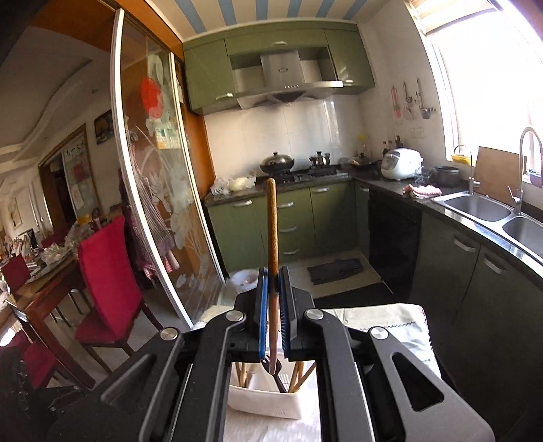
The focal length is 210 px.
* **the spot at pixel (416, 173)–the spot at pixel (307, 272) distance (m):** 1.2
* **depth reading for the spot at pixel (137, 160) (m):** 0.8
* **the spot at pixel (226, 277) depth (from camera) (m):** 2.0
